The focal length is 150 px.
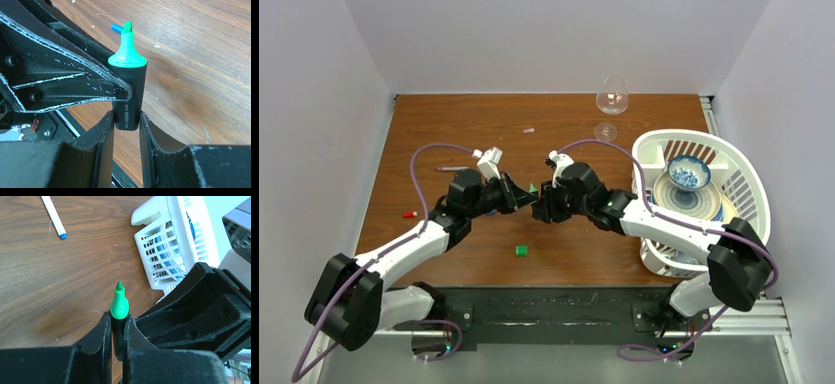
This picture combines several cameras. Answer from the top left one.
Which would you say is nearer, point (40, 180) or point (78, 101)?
point (40, 180)

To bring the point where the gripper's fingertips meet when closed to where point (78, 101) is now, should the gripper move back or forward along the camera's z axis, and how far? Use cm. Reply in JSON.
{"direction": "back", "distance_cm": 3.4}

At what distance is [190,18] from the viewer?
23.5 cm

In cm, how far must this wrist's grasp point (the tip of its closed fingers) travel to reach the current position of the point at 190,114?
13.5

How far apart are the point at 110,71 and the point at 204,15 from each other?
0.657 ft

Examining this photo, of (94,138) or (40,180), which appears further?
(94,138)

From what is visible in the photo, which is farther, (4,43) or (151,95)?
(151,95)

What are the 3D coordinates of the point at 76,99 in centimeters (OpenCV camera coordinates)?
(-3.9, 0.2, 11.5)

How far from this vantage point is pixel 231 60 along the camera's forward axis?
0.21 m

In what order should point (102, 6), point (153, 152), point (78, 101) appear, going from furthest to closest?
point (102, 6) → point (78, 101) → point (153, 152)

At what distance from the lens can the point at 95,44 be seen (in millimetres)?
112

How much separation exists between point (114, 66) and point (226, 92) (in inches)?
7.23

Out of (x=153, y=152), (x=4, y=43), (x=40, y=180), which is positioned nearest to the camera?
(x=40, y=180)

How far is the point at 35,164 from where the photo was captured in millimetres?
31

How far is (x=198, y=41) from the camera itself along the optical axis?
0.758ft

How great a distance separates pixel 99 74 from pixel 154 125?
51 mm

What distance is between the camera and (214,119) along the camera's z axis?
22.5 centimetres

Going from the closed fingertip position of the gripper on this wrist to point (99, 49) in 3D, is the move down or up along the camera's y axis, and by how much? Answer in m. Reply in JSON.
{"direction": "up", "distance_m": 0.053}

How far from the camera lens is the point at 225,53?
216 mm

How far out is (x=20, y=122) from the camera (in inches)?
14.50

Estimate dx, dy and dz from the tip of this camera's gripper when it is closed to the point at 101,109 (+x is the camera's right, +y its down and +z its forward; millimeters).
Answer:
(-55, 9, 170)

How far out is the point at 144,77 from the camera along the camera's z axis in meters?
0.12

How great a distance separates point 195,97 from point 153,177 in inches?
7.74

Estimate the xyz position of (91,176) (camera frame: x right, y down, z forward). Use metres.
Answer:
(-0.015, 0.031, 0.060)

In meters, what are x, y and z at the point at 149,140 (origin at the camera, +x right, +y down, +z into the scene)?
(0.011, 0.023, 0.079)

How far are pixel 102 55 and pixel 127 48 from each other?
0.066 feet

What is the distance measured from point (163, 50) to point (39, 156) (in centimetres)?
25.3
